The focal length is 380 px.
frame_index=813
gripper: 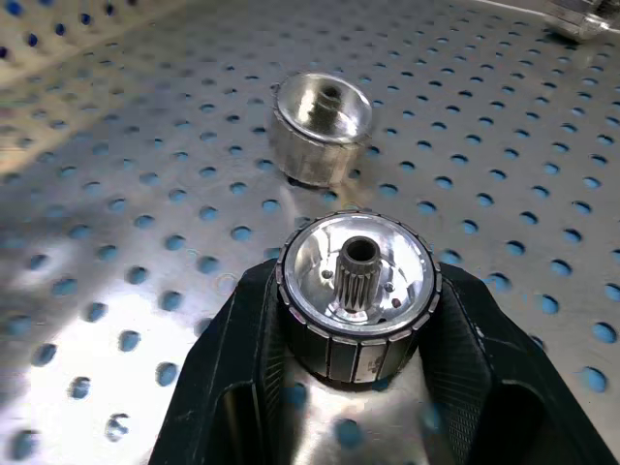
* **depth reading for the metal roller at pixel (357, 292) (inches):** 3.0
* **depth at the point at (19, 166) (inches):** 5.6
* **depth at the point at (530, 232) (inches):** 4.8
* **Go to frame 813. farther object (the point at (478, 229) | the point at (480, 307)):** point at (478, 229)
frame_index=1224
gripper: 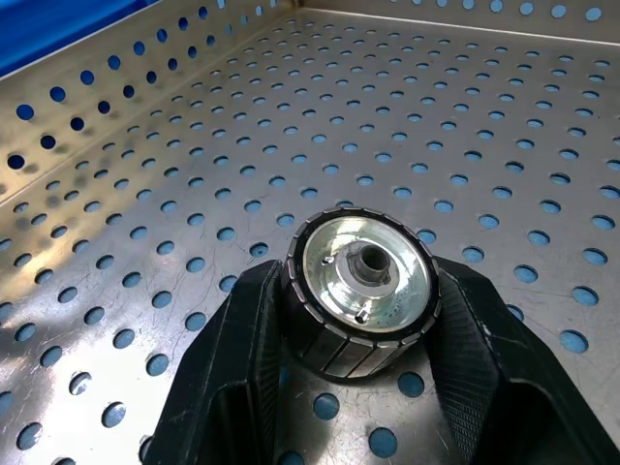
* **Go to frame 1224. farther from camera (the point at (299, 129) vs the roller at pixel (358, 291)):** point at (299, 129)
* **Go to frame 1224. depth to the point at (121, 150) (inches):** 6.7
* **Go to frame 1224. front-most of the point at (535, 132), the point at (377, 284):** point at (377, 284)
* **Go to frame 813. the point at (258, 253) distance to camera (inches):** 4.6
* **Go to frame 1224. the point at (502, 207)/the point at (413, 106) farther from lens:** point at (413, 106)
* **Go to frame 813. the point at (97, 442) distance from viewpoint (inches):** 3.3
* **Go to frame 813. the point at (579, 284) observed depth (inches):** 4.3
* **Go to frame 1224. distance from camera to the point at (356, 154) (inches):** 6.0
